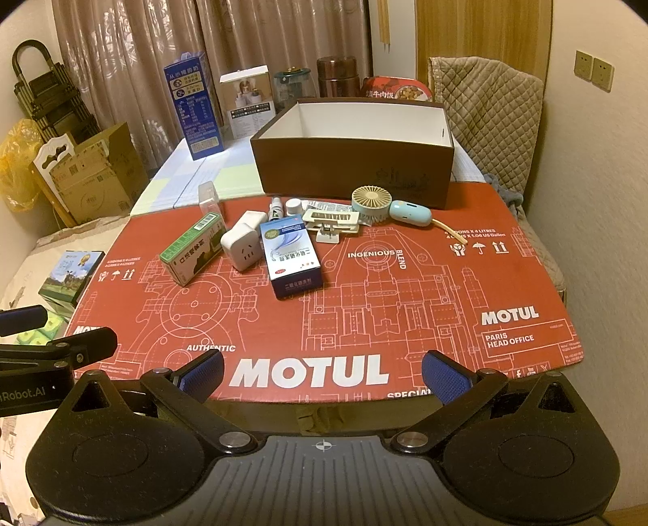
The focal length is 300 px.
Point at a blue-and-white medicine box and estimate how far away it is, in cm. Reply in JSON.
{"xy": [293, 257], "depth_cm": 38.5}
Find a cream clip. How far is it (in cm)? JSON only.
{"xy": [330, 221], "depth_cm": 43.5}
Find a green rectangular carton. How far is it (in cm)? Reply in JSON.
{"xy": [192, 249], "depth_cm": 41.8}
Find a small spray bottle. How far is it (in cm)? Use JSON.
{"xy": [276, 208], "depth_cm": 49.2}
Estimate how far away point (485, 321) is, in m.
0.334
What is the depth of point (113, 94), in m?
1.307
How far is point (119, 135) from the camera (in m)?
1.038
